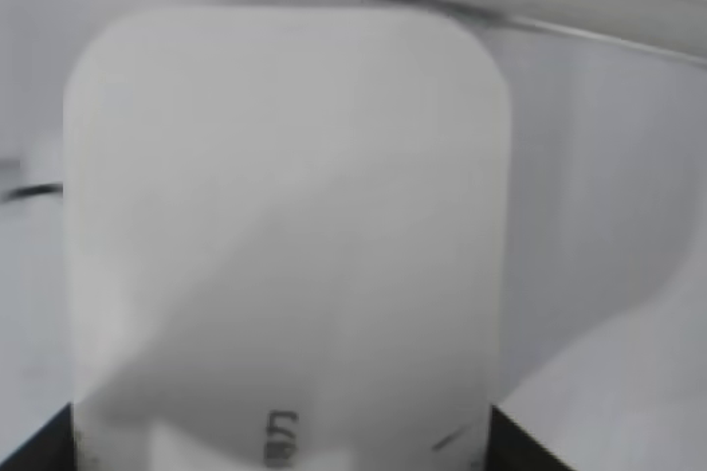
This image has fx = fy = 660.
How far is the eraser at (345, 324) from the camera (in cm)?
9.4
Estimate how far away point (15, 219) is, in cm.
11.9
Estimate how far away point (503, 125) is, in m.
0.090
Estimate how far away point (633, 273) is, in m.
0.123
